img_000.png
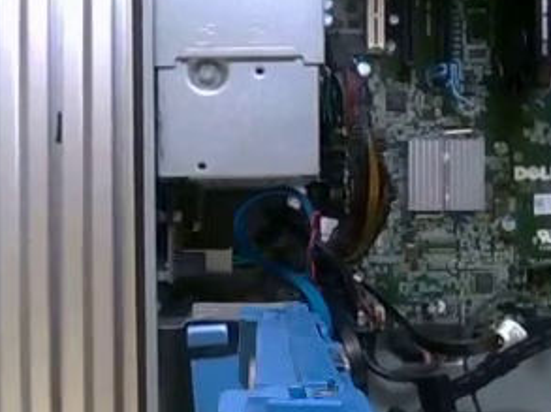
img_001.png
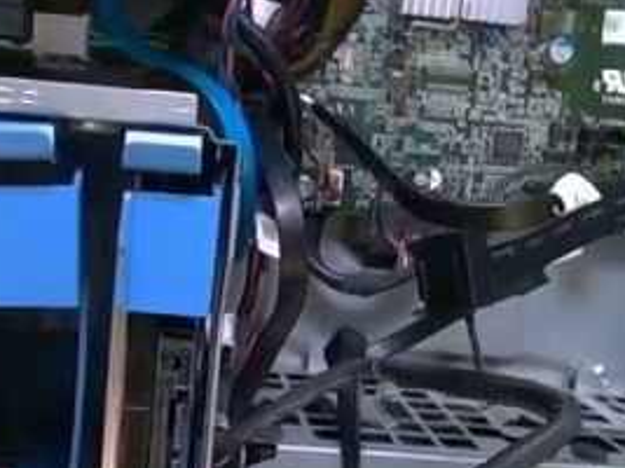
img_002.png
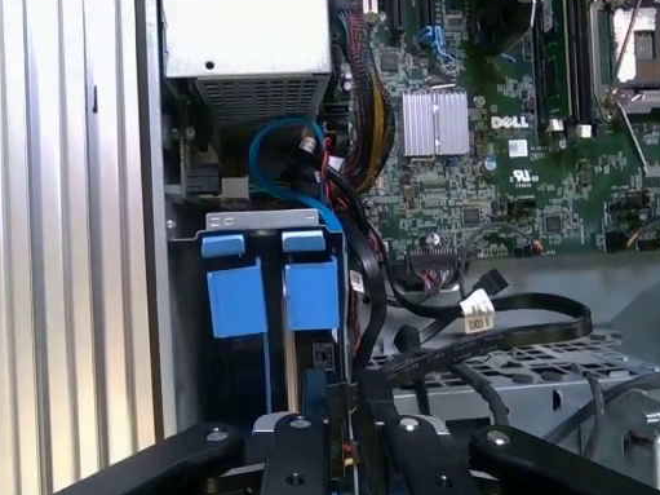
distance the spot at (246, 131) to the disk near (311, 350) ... 13.3cm
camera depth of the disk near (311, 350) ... 20.7cm
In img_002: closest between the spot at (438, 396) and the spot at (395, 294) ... The spot at (438, 396)
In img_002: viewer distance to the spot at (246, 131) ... 27.8cm
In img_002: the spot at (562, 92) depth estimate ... 32.7cm
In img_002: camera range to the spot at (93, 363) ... 34.0cm
